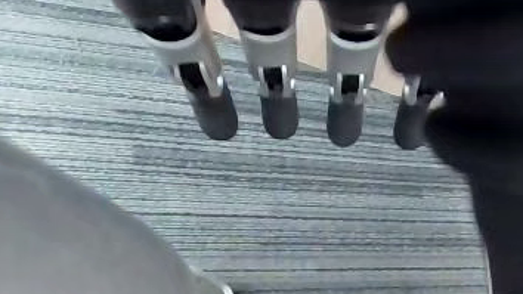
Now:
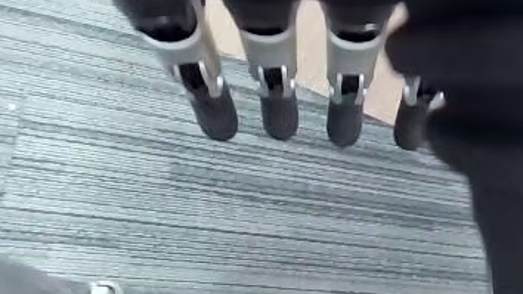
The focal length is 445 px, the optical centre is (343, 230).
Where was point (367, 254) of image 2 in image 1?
[353, 228]
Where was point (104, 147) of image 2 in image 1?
[58, 134]
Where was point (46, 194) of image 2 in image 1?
hidden
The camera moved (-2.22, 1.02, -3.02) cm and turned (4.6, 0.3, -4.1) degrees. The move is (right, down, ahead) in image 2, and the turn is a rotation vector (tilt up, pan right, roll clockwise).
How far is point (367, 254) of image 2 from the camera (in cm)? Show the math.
Match in image 1: (353, 228)
Lens distortion: small
With the camera's turn undone = (353, 228) rotated by (-4.6, -0.3, 4.1) degrees = (350, 264)
Parallax in x = 350 - 367 = -17 px
Pixels from centre = 350 - 343 = 7 px
Depth = (focal length * move right - pixels from centre * move ahead) / parallax = (445 * (-2.22) - 7 * (-3.02)) / (-17) = (-987.9 - (-21.14)) / (-17) = -966.76 / (-17) = 56.9 cm
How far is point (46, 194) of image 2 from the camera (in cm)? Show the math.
Match in image 1: hidden, so can't triangulate
Depth by eye ~ 46.5 cm
